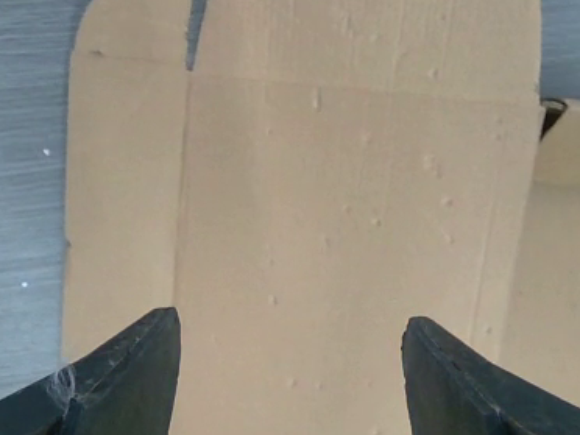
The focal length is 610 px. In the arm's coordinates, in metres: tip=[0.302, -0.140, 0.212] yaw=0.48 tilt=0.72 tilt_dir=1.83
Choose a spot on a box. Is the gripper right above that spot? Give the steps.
Box: pixel (321, 186)
Spot straight below the gripper: (221, 215)
Error right in the picture ≈ 0.052 m
Error up in the picture ≈ 0.017 m
Picture right, in the arm's axes = (cos(yaw), sin(yaw)) = (cos(0.48), sin(0.48)) = (0.887, 0.462)
Picture up, in the arm's axes = (-sin(yaw), cos(yaw)) = (-0.462, 0.887)
Move = error right * picture right + error up * picture up = 0.052 * (0.887, 0.462) + 0.017 * (-0.462, 0.887) = (0.038, 0.039) m
Goal = tip + move = (0.302, -0.140) + (0.038, 0.039) = (0.340, -0.101) m
Length of the move = sqrt(0.038^2 + 0.039^2) = 0.054 m
Lined up (within 0.02 m)? 0.054 >= 0.02, so no
